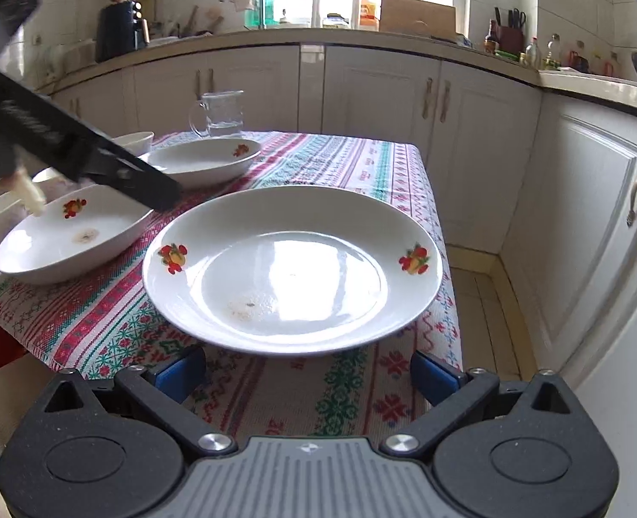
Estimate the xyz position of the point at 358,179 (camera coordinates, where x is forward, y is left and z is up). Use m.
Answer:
(0.398, -0.051, 0.103)

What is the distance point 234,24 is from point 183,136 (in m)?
1.120

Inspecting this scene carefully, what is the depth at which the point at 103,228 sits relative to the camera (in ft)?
0.876

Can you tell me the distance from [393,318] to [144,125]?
1429 mm

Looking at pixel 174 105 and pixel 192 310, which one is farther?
pixel 174 105

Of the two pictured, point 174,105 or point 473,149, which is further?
point 174,105

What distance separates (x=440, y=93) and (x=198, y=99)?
879 mm

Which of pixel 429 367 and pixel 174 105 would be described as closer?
pixel 429 367

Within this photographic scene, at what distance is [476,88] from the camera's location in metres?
0.823

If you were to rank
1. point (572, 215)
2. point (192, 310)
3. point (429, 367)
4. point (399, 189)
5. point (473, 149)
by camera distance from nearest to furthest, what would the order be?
point (429, 367)
point (192, 310)
point (399, 189)
point (572, 215)
point (473, 149)

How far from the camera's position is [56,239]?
0.247 m

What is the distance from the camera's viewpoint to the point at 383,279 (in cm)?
17.9

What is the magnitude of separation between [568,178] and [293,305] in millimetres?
867

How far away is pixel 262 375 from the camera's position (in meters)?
0.146

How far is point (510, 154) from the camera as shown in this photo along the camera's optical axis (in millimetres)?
902

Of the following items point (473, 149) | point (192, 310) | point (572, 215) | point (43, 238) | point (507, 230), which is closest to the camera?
point (192, 310)

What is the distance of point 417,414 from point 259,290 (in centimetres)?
10.6

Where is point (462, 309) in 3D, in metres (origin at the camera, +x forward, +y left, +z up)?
(1.002, -0.496, -0.167)

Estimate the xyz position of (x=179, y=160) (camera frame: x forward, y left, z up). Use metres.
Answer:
(0.424, 0.205, 0.148)

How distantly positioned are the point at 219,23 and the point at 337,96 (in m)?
0.935

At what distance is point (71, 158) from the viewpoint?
0.092 m

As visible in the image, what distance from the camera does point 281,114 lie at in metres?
1.043

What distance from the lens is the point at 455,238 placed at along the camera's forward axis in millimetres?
1129
